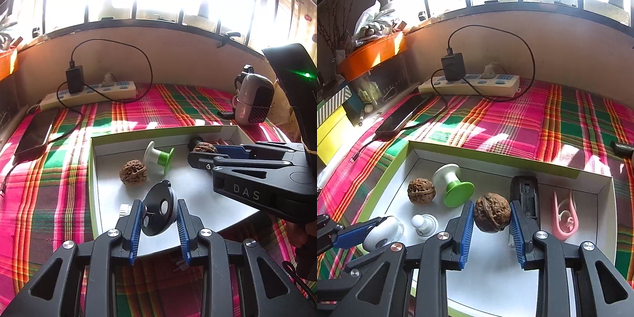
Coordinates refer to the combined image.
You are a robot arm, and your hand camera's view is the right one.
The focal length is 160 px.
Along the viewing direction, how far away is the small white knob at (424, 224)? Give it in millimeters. 129 millimeters.
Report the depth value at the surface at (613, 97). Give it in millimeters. 263 millimeters.
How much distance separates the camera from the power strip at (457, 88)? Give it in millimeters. 333 millimeters.
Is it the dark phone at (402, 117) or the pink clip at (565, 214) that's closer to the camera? The pink clip.
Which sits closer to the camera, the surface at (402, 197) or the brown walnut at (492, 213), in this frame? The brown walnut at (492, 213).
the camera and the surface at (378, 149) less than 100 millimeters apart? No.
